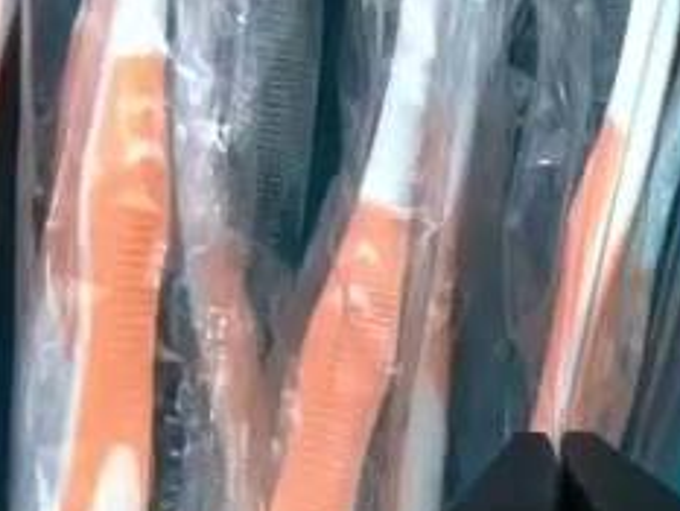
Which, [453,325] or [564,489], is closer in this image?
[564,489]

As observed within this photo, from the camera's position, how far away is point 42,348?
0.433 feet

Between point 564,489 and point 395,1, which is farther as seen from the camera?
point 395,1

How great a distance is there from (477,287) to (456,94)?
2.6cm

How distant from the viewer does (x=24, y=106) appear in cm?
14.3

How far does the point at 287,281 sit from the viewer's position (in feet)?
0.429

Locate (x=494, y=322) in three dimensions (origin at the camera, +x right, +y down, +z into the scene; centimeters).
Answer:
(2.1, 0.9, 12.9)

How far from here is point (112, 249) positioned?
0.413 ft

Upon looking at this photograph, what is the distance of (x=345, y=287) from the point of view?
0.123 metres

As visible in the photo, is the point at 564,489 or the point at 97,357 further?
the point at 97,357

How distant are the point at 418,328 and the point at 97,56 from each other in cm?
5.4

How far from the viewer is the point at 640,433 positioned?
0.437 feet

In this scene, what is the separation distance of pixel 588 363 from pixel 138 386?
0.058 m

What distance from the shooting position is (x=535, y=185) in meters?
0.127

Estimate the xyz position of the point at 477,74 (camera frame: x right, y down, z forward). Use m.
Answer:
(0.018, -0.023, 0.124)

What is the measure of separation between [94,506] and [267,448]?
0.88 inches

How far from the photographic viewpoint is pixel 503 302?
0.129m

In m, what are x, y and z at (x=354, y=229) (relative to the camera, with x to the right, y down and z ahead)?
(0.002, -0.003, 0.124)

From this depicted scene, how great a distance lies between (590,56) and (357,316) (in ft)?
0.151

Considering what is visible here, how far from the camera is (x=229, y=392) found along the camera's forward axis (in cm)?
13.0
